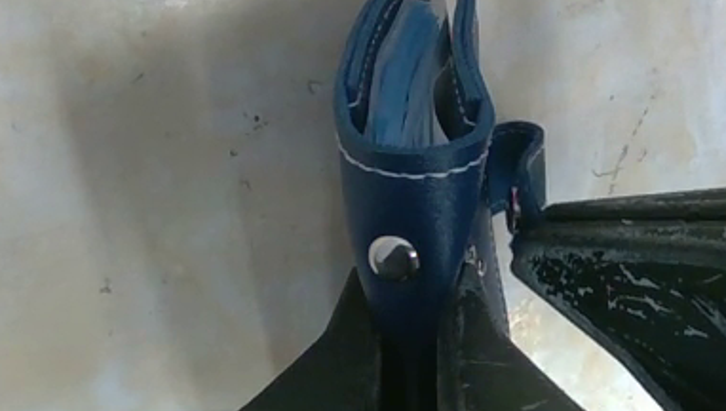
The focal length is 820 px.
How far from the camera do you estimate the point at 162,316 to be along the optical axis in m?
0.156

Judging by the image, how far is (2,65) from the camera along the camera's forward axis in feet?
0.426

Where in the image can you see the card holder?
[413,132]

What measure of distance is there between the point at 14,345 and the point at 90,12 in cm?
5.7

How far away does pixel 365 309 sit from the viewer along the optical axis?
11.9 cm

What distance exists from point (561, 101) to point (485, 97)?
8.6 cm

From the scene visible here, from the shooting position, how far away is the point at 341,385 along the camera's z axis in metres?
0.092

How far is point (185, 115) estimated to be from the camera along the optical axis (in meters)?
0.148

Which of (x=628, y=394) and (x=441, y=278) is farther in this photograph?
(x=628, y=394)

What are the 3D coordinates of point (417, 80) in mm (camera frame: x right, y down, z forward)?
(8, -19, 125)

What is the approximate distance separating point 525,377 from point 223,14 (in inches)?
3.41

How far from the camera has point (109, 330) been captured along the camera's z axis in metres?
0.151

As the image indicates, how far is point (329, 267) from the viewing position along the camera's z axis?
6.83 inches

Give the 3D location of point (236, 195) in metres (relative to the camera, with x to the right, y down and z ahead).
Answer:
(-0.024, -0.002, 0.157)

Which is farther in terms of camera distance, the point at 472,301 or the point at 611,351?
the point at 611,351

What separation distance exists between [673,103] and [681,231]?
0.311 feet

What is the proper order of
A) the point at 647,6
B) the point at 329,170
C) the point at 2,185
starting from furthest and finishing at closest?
the point at 647,6 > the point at 329,170 > the point at 2,185

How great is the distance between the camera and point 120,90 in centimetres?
14.0
